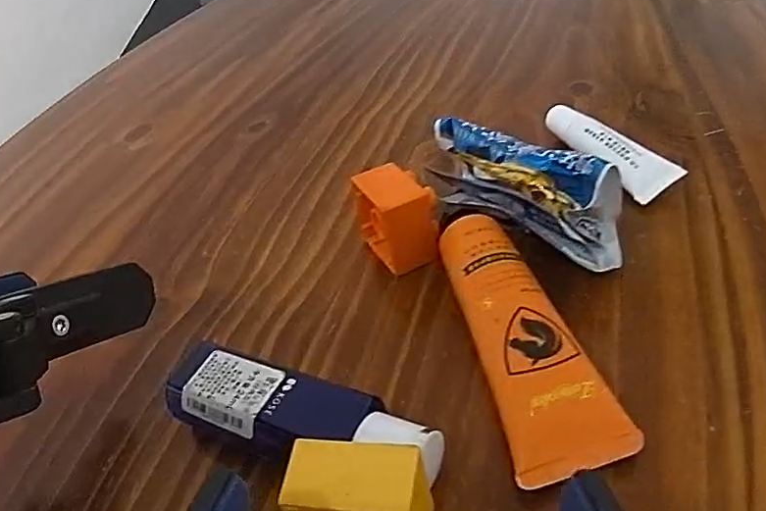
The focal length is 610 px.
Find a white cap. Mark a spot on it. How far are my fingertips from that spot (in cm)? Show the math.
Where the fingertips would meet: pixel (405, 493), depth ≈ 12.9 cm
White cap: pixel (378, 428), depth ≈ 15.9 cm
Ahead = object depth − fingertip depth = 15.9 − 12.9 = 3.0 cm
Right of the fingertips ≈ -0.7 cm
Down from the fingertips ≈ -1.0 cm
Distance = √(ahead² + right² + down²) = √(3.0² + (-0.7)² + (-1.0)²) = 3.2 cm
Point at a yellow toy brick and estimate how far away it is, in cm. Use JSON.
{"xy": [356, 503], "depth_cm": 13.2}
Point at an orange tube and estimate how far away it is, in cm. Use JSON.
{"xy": [563, 424], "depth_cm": 16.3}
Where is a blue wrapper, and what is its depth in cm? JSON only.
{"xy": [558, 193], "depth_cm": 20.9}
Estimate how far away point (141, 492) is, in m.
0.18
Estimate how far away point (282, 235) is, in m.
0.27
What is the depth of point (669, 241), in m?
0.23
